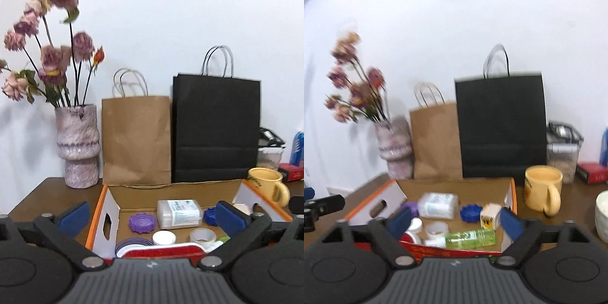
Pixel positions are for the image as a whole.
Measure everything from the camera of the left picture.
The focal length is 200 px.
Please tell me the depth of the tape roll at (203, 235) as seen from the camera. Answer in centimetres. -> ~33.2 centimetres
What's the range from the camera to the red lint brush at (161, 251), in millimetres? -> ~256 millimetres
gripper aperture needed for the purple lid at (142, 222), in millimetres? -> ~57 millimetres
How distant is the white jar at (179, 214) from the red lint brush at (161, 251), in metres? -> ~0.127 metres
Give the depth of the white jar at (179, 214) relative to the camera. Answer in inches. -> ~14.8 inches
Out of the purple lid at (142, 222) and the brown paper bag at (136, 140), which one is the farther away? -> The brown paper bag
